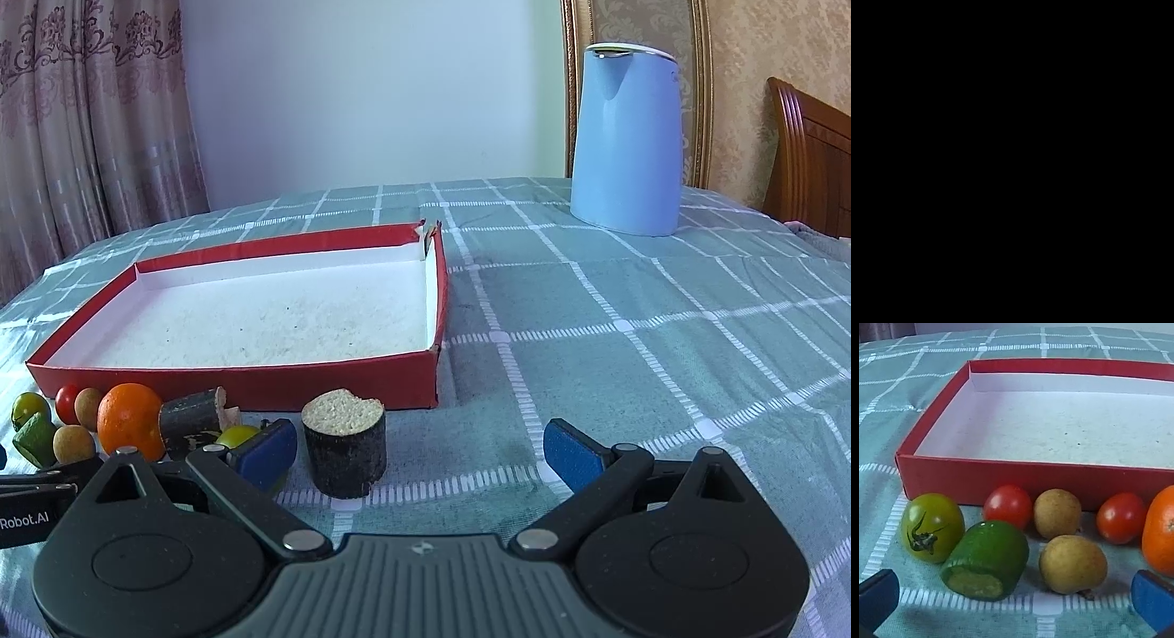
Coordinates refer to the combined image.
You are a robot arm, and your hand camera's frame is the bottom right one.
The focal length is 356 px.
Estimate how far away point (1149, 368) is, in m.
0.329
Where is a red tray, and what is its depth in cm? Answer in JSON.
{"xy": [1125, 478], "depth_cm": 18.1}
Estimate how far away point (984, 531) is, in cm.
15.4
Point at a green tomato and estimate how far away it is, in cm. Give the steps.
Position in the image: (933, 527)
Opposite edges: (910, 554), (951, 499)
Span in pixels = sqrt((951 - 910)^2 + (554 - 499)^2) = 69 px
Physical span: about 3.4 cm
Distance = focal length * physical span / span in pixels = 356 * 3.4 / 69 = 17.5 cm
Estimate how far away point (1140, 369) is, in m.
0.331
